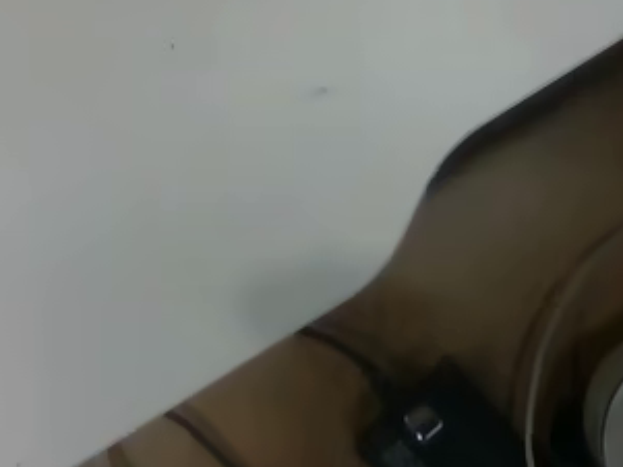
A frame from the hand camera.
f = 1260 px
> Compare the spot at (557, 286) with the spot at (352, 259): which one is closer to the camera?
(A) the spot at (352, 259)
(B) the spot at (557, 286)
A
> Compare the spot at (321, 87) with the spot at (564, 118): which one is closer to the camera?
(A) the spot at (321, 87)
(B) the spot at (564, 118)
A
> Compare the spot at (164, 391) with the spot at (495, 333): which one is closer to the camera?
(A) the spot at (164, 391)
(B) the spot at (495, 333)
A
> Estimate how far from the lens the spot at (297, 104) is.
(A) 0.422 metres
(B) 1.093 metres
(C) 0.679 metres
A
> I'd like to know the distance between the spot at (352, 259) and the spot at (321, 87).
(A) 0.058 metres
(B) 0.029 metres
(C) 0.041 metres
A
